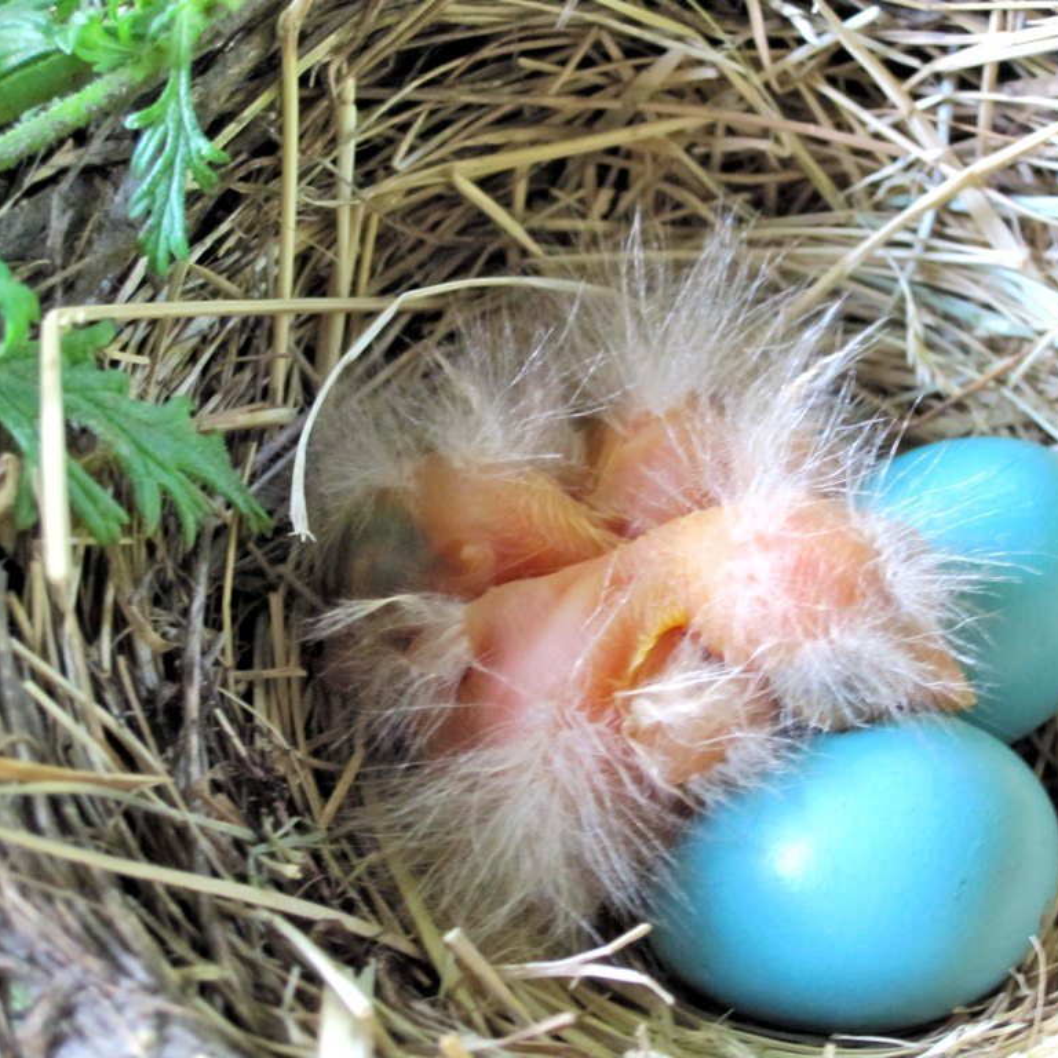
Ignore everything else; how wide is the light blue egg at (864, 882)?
0.020 m

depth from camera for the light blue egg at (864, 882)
0.127 m

